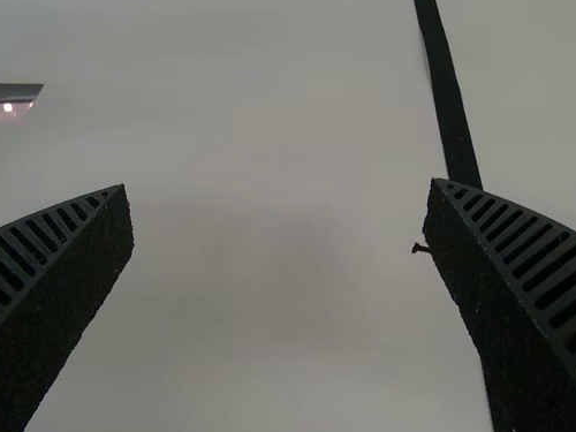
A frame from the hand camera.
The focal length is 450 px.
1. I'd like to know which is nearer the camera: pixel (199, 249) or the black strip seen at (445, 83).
pixel (199, 249)
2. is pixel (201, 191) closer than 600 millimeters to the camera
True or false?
true
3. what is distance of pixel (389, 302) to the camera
285 millimeters
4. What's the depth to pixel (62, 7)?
490 millimeters
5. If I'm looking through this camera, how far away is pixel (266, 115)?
384 millimeters
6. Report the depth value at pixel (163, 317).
284 millimeters
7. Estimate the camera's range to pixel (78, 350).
275 millimeters
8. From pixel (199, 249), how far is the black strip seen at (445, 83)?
263 millimeters
